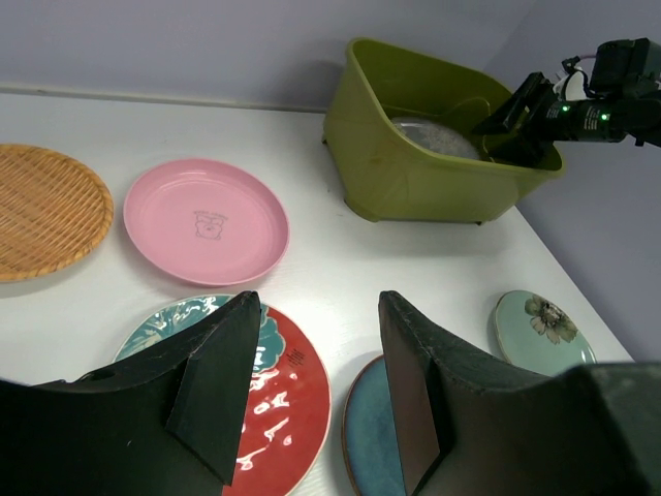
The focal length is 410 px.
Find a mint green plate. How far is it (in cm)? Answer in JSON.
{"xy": [540, 340], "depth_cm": 63.8}
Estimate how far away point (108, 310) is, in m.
0.404
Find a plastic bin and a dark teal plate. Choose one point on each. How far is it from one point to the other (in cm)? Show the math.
Plastic bin: at (396, 180), depth ≈ 54.5 cm
Dark teal plate: at (368, 426), depth ≈ 43.4 cm
Difference across the image ≈ 28.9 cm
Depth difference = 54.5 - 43.4 = 11.1 cm
Straight-line distance = √(difference across the image² + depth difference²) = √(28.9² + 11.1²) = 31.0 cm
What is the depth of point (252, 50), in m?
0.635
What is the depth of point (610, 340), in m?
0.725
